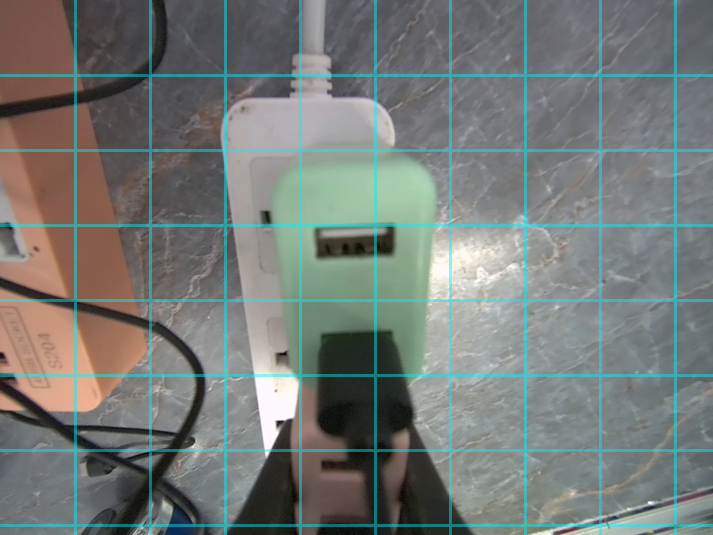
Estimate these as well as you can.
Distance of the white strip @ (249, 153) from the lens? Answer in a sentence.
That's 8.2 cm.
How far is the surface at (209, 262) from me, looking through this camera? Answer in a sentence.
I'd estimate 12.5 cm.
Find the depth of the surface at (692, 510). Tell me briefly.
Close to 21.8 cm.
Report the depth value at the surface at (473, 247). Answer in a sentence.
I'd say 13.2 cm.
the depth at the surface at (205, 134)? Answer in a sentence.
I'd say 10.6 cm.
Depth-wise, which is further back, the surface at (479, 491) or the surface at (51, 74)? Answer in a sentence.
My answer is the surface at (479, 491).
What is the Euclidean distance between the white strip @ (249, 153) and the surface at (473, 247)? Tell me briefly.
Roughly 9.6 cm in a straight line.
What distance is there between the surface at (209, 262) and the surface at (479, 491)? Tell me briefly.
Somewhere around 20.6 cm.
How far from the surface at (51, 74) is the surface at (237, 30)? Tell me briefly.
Just about 5.8 cm.
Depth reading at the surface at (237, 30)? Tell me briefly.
Depth: 9.5 cm.
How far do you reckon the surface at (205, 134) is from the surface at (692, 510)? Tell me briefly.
About 36.1 cm apart.
